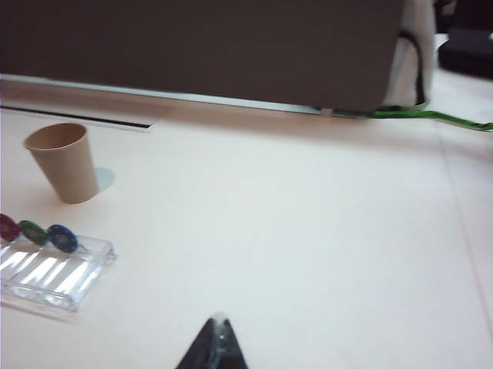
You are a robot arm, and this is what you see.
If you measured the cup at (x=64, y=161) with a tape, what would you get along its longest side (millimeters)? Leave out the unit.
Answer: 111
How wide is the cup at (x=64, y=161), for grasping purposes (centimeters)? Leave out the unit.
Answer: 6.8
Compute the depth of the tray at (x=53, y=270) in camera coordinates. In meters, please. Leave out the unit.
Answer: 0.394
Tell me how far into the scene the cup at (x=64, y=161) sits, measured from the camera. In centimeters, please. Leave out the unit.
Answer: 44.3
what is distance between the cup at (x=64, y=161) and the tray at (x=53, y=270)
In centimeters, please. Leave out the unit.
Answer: 13.5
